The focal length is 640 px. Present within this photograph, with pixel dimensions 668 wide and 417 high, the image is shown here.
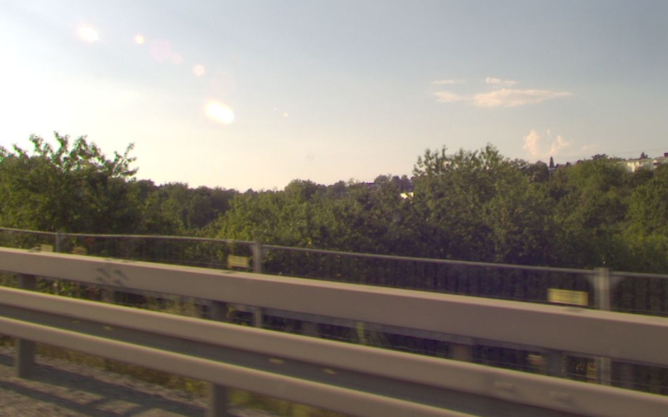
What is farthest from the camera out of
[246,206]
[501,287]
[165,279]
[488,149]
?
[488,149]

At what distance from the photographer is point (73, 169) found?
76.0 feet

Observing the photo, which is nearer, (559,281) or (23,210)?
(23,210)

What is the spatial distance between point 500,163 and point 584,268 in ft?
27.0

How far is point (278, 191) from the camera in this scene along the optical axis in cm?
2962

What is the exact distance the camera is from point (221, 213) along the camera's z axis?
29653 millimetres

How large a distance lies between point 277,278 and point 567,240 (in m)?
19.8

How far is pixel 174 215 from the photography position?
24.7 meters

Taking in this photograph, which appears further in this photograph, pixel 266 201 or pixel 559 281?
pixel 266 201

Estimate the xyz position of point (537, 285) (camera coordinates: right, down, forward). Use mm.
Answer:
(8750, 3146, 27179)

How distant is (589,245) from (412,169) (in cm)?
973

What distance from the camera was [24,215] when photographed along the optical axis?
63.5 feet

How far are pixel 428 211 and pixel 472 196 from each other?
658cm

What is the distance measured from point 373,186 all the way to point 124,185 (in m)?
8.99

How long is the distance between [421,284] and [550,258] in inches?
320

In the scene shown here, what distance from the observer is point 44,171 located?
68.4 ft

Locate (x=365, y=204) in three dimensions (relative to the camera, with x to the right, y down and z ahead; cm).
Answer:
(123, -16, 2455)

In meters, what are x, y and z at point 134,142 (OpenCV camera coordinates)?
(-7.03, -2.28, 23.07)

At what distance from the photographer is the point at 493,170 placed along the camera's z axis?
116 ft

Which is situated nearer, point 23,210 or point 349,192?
point 23,210

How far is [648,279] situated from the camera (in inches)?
1198

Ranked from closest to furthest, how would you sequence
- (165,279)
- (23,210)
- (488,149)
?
1. (23,210)
2. (165,279)
3. (488,149)

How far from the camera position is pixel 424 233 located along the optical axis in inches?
957
